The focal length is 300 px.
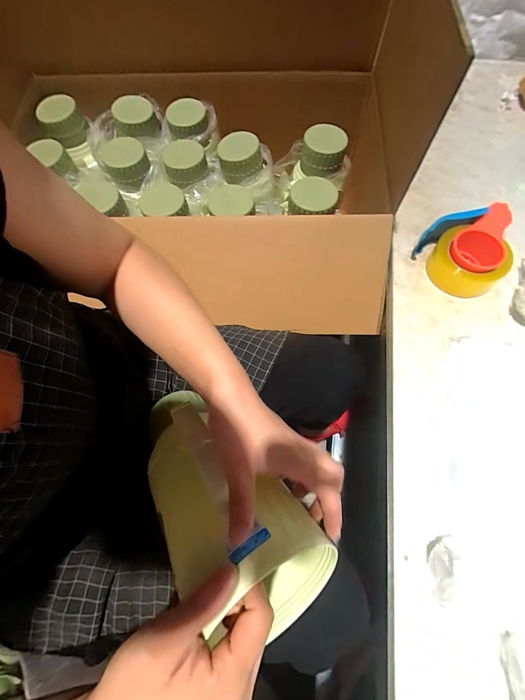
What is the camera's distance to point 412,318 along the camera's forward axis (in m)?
0.481

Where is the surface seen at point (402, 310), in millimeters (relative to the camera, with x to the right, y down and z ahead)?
(228, -64, 483)

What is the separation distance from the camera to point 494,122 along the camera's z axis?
66.6cm

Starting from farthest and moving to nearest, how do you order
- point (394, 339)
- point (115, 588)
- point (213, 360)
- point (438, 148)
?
point (438, 148), point (394, 339), point (115, 588), point (213, 360)

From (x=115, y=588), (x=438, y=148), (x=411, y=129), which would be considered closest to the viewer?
(x=115, y=588)

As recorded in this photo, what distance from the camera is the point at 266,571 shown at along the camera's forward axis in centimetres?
21.3

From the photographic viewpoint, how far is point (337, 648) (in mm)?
330

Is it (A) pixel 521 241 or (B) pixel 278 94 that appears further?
(B) pixel 278 94

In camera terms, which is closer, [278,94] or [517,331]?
[517,331]

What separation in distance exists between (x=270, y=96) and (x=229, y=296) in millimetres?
545

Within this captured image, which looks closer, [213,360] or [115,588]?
[213,360]

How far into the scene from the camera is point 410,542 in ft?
1.223

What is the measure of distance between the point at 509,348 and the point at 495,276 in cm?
11.5

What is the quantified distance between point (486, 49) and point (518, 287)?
0.691m

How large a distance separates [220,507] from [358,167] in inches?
27.84

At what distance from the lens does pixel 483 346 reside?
45.9 cm

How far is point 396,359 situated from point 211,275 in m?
0.383

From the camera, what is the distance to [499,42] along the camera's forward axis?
72.1 cm

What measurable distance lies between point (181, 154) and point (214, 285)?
1.046 ft

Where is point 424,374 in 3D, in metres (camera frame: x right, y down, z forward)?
(0.246, 0.038, 0.450)

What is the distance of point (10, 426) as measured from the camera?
19.0cm

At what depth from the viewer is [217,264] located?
58.7 centimetres

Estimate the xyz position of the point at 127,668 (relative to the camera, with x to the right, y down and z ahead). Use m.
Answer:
(-0.084, 0.198, 0.184)
